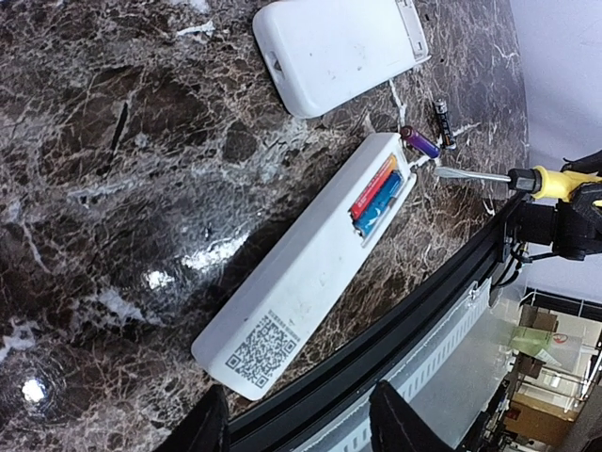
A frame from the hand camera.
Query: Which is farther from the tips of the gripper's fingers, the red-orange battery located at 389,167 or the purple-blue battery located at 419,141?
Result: the purple-blue battery
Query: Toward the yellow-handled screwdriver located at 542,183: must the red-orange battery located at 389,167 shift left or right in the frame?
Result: right
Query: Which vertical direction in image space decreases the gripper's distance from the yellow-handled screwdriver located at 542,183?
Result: up
